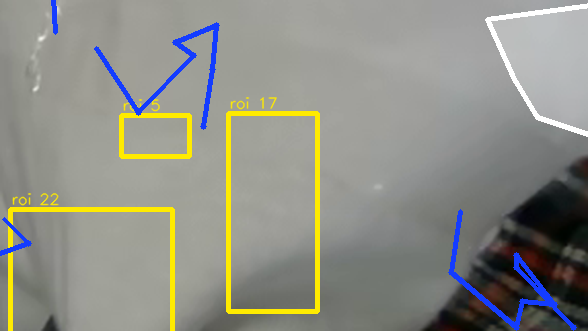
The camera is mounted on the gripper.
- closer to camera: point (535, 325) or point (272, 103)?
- point (272, 103)
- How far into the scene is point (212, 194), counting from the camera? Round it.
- about 8 cm
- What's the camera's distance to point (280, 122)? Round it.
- about 8 cm
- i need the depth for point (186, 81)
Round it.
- about 8 cm
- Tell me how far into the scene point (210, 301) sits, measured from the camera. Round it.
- about 8 cm
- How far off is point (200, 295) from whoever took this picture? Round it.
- about 8 cm
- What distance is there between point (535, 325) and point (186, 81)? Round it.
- about 17 cm
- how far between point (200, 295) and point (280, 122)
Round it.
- about 2 cm
